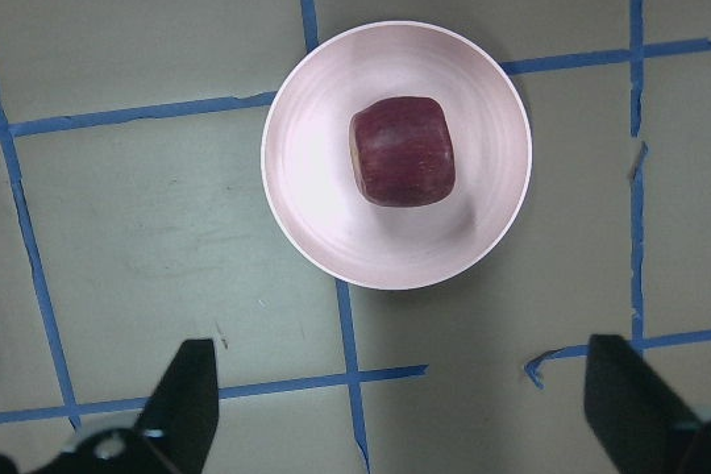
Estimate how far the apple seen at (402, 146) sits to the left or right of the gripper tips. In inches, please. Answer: 0.5 right
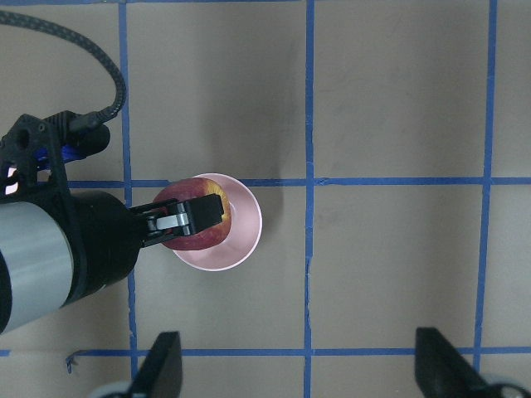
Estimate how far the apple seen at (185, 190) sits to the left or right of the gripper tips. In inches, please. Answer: 3.7 left
